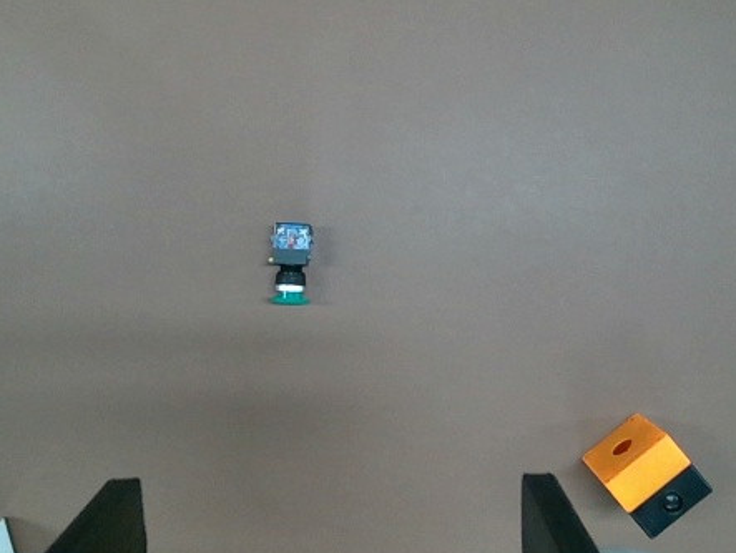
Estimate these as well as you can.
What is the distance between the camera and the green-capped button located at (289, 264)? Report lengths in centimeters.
61 centimeters
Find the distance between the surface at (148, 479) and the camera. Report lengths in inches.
26 inches
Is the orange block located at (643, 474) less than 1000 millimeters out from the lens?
yep
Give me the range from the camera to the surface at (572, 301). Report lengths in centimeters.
63 centimeters
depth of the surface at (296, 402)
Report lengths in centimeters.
65 centimeters
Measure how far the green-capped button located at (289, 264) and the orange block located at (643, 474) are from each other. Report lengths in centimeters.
37 centimeters
